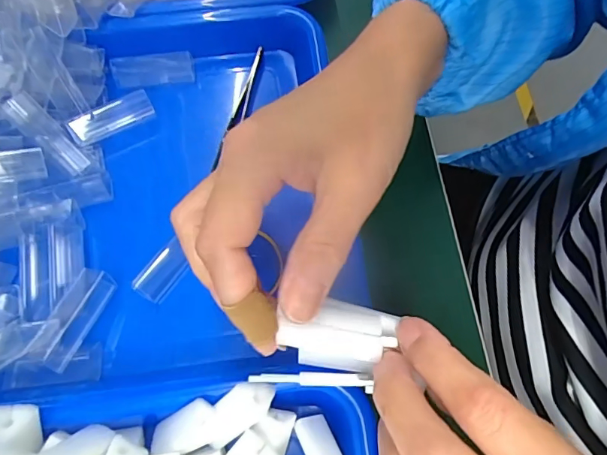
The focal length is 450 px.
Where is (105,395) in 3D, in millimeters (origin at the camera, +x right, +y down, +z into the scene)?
(-97, 83, 220)

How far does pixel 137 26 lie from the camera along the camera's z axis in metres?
0.299

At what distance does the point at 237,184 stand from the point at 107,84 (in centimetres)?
19.5

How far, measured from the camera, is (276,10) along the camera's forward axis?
0.306 m

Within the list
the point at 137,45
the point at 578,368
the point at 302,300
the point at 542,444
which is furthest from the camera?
the point at 137,45

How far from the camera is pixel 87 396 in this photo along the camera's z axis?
22.0 cm

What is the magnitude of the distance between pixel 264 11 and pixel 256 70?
0.039m

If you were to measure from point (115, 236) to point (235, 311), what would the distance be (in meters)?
0.144

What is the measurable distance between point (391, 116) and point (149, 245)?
17.4cm

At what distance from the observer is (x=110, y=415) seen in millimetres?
217

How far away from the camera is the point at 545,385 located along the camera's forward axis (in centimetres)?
28.8

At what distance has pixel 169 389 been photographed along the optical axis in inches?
8.68

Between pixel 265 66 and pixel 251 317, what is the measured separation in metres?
0.209

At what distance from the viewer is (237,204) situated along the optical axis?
0.168 metres

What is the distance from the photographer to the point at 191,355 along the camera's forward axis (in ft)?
0.827

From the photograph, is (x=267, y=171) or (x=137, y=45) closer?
(x=267, y=171)

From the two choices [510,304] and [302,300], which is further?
[510,304]

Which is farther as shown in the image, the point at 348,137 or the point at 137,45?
the point at 137,45

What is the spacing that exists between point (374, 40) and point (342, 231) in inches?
3.61

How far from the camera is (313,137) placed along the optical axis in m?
0.173

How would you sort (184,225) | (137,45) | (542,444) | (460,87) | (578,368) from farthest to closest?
(137,45)
(578,368)
(460,87)
(184,225)
(542,444)

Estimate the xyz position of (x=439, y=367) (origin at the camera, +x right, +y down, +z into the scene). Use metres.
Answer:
(0.049, 0.051, 0.162)

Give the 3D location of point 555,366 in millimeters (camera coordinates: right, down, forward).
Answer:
(160, 88, 283)
